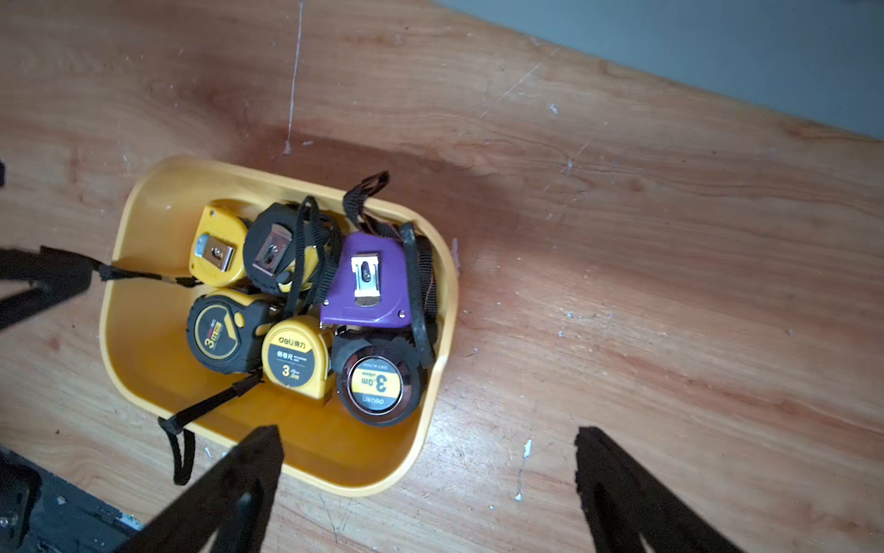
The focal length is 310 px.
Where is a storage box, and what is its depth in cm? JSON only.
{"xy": [152, 365], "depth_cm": 22.8}
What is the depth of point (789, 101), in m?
0.20
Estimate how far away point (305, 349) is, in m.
0.22
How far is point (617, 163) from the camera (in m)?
0.22
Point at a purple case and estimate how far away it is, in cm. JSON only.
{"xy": [366, 302], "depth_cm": 20.7}
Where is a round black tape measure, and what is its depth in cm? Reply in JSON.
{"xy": [231, 319], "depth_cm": 22.8}
